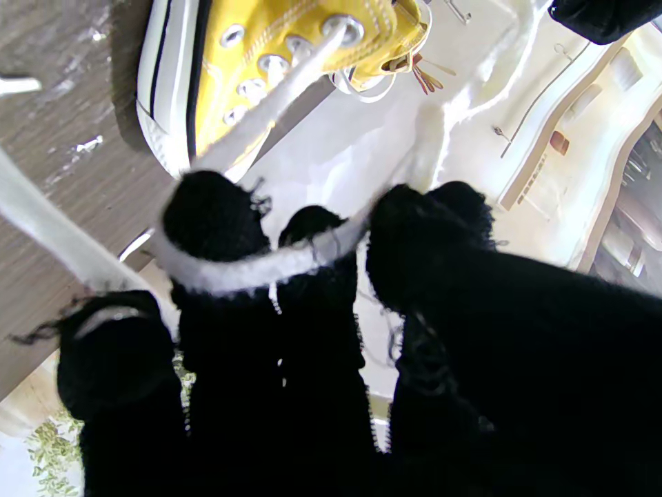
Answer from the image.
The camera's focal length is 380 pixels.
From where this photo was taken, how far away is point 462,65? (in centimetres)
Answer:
67.2
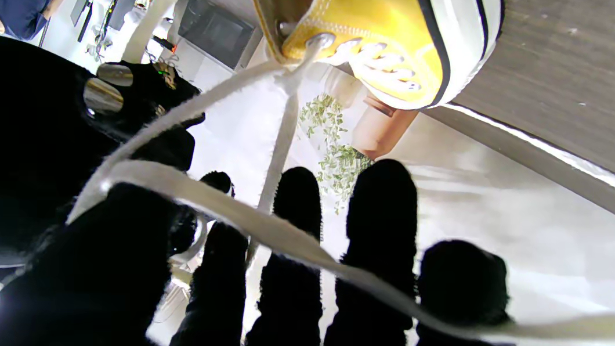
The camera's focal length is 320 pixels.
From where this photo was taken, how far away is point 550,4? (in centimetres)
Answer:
13.0
